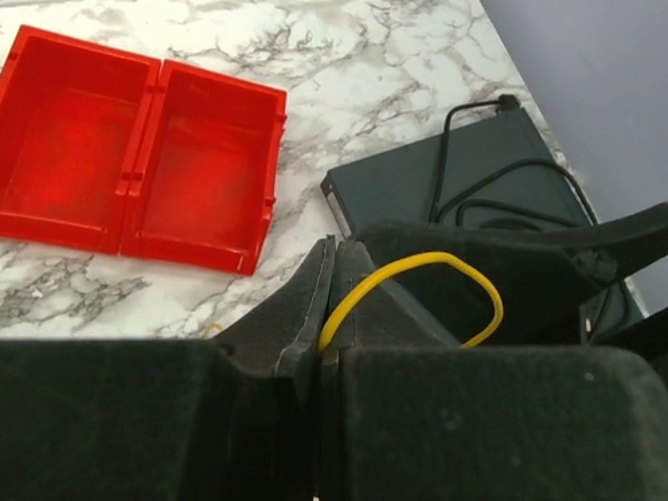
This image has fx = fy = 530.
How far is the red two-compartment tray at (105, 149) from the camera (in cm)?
48.4
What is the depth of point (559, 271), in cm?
19.8
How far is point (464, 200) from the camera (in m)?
0.59
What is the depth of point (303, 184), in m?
0.58
